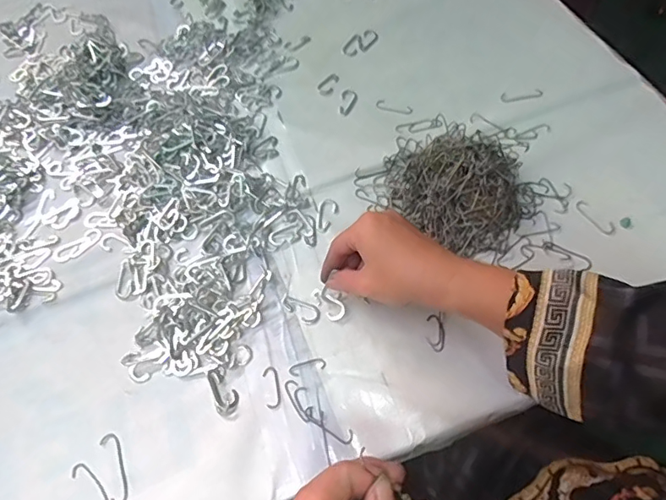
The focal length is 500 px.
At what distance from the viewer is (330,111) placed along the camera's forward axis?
56.8 cm

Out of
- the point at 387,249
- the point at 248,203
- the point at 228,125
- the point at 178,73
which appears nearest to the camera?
the point at 387,249

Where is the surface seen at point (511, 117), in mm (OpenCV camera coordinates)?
(197, -146, 550)

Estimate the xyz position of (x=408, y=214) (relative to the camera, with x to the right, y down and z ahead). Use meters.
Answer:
(0.073, -0.035, 0.482)

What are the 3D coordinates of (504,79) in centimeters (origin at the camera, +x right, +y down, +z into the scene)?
(19.6, -19.5, 57.1)

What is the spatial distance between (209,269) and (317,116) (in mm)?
219

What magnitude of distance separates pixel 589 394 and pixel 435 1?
53.2 cm

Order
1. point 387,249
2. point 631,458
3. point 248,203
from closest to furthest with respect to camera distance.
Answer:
point 387,249
point 631,458
point 248,203

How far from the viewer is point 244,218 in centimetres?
49.0

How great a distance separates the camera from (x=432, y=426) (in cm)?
39.0

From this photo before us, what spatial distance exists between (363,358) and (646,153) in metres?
0.365

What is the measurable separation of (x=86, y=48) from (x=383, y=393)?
1.709 feet

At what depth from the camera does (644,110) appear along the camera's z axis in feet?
1.741

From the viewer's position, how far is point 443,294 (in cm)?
34.7

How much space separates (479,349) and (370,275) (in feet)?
0.409

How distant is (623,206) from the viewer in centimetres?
48.2

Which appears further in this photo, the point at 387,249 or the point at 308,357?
the point at 308,357

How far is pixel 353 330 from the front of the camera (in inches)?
17.02

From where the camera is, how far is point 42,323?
0.456 meters

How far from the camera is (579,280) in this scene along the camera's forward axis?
33.3 cm

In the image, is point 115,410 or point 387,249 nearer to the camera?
point 387,249

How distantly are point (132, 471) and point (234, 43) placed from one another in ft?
1.627

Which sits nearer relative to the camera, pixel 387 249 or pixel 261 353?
pixel 387 249
